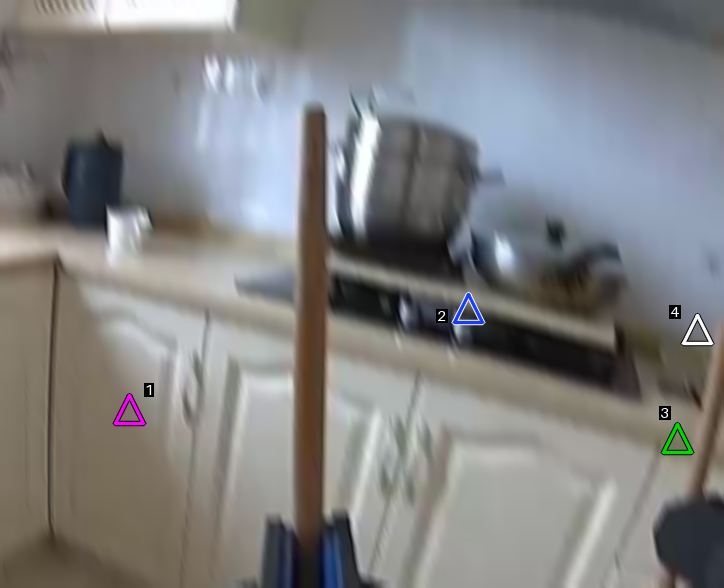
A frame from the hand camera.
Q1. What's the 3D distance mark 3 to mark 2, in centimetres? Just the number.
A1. 41

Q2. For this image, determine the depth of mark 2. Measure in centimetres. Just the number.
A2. 113

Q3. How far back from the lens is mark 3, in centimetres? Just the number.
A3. 90

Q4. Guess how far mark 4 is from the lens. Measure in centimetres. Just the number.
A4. 137

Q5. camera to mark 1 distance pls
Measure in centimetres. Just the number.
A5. 121

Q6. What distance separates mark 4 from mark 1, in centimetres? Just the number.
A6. 123

